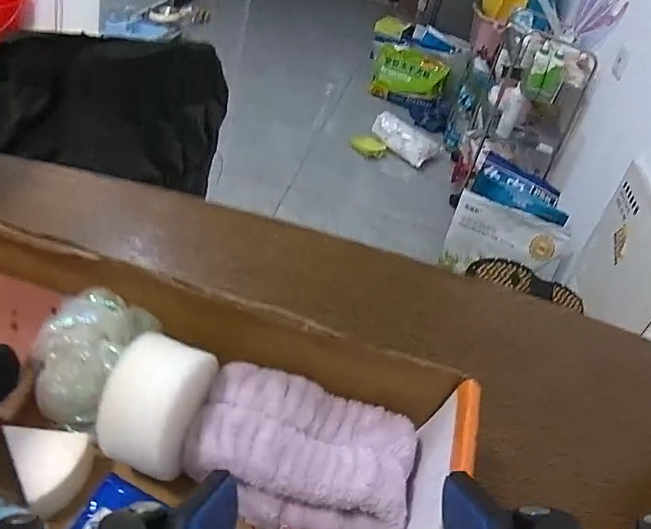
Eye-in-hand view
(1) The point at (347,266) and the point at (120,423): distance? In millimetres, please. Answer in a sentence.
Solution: The point at (347,266) and the point at (120,423) are 209mm apart.
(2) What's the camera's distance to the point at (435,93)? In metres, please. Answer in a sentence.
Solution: The point at (435,93) lies at roughly 2.435m from the camera.
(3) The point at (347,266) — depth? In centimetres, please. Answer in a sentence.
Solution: From the lens, the point at (347,266) is about 39.1cm away.
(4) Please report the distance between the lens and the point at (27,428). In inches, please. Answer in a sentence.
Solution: The camera is separated from the point at (27,428) by 8.9in.
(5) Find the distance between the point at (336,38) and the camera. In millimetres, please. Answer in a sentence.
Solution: The z-distance from the camera to the point at (336,38) is 3151mm.
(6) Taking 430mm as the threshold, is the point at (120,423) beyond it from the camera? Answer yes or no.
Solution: no
